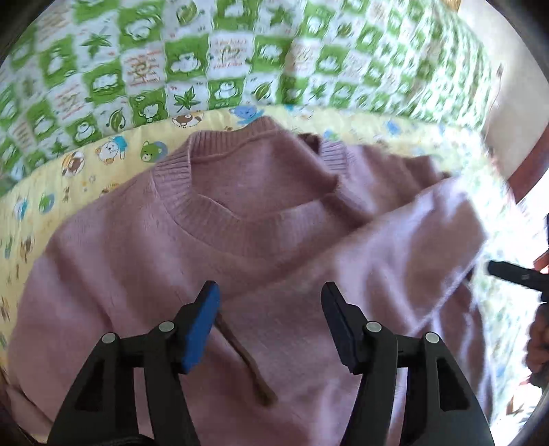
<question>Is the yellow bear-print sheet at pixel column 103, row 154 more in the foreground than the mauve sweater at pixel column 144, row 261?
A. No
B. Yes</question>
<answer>A. No</answer>
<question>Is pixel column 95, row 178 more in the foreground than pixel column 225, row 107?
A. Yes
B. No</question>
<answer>A. Yes</answer>
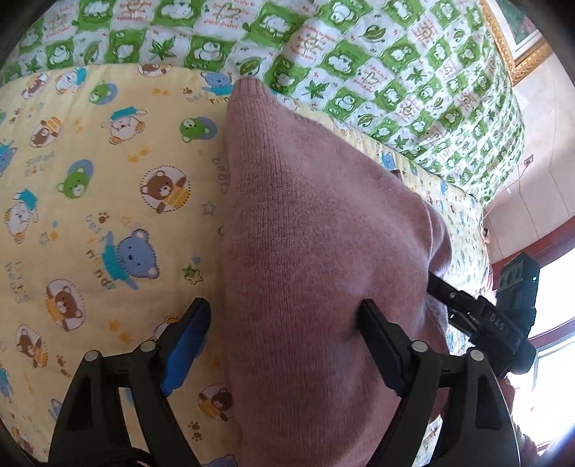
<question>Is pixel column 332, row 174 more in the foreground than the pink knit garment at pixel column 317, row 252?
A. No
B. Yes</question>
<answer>A. No</answer>
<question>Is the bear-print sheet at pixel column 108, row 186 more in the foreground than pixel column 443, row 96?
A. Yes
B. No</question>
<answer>A. Yes</answer>
